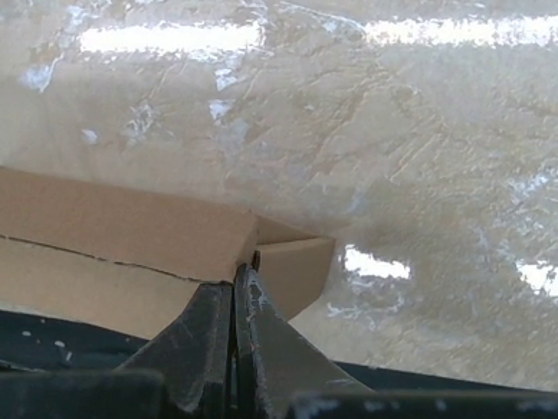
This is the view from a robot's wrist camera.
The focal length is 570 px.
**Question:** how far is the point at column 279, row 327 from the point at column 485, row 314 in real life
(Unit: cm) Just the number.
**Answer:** 18.9

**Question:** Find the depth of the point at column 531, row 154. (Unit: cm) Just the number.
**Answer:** 25.0

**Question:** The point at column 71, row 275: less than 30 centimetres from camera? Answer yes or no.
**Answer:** yes

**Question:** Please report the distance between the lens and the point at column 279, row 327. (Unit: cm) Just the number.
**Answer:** 10.1

